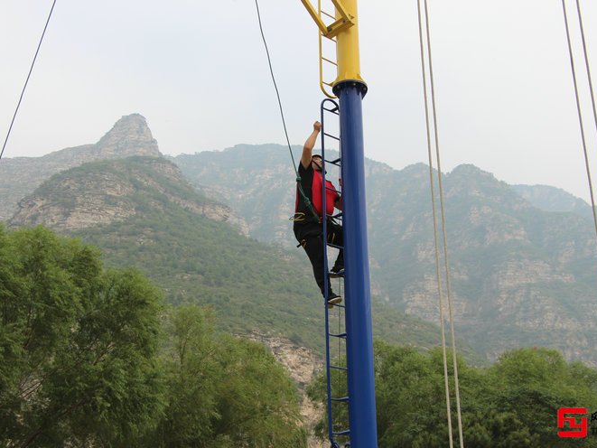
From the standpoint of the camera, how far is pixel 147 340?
17648 mm

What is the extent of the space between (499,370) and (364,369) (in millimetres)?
29698

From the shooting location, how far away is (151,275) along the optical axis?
6351 centimetres

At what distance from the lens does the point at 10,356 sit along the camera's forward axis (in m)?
14.4

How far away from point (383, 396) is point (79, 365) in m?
17.7

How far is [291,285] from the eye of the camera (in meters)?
78.0

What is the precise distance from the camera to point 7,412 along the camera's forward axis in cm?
1575

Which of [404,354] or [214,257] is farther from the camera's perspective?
[214,257]

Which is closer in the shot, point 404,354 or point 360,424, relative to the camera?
point 360,424

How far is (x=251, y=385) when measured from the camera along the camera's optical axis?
2306 cm

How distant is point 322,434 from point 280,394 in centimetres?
741

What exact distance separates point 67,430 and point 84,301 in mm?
4029

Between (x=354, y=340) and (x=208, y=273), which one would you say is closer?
(x=354, y=340)

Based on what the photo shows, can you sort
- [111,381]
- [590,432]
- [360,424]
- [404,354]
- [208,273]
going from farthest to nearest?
1. [208,273]
2. [404,354]
3. [590,432]
4. [111,381]
5. [360,424]

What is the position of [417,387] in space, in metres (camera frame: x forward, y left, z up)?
(27.30, -6.11, -8.40)

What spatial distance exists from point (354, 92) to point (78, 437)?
16.3 metres

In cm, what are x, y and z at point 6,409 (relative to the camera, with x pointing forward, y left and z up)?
(1576, 858, -546)

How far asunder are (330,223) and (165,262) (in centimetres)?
6768

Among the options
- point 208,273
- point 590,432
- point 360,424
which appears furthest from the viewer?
point 208,273

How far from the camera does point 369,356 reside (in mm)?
4031

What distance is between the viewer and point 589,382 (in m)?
31.6

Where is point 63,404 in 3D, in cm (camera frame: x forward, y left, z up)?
(1587, 696, -534)

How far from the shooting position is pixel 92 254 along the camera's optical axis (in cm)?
1810
